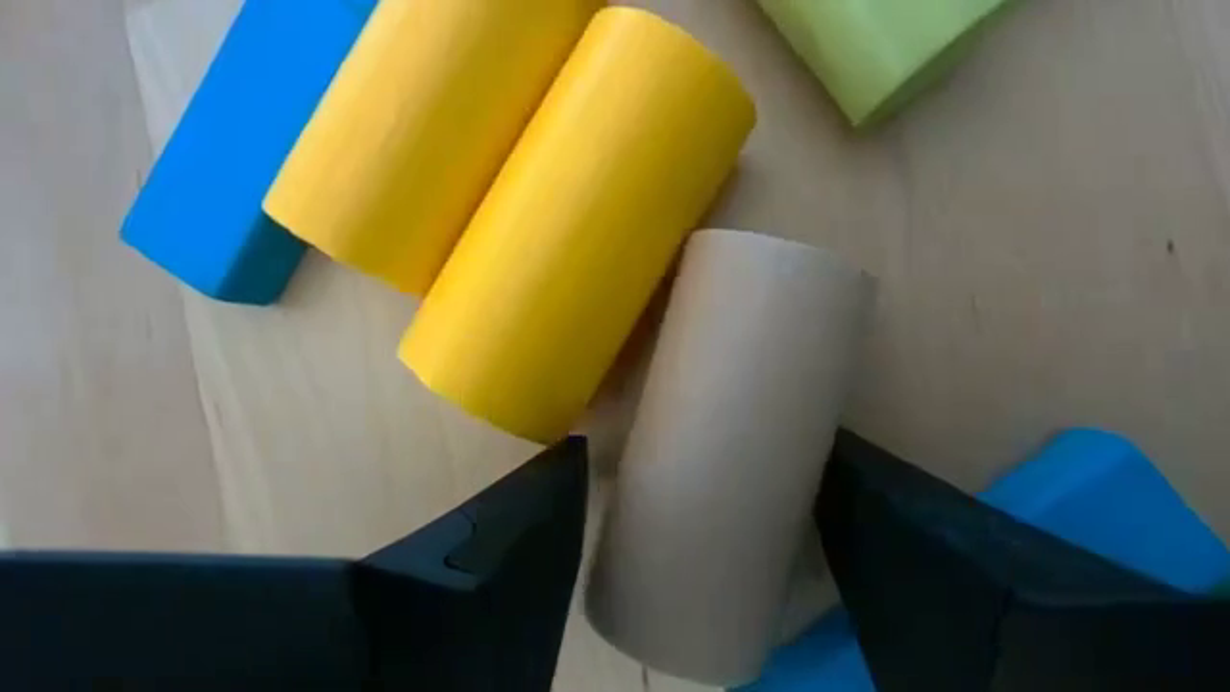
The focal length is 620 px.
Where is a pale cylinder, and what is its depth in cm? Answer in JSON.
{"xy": [754, 364], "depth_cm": 8.0}
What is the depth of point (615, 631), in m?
0.084
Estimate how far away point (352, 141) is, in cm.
8.7
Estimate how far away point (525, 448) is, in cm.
11.5
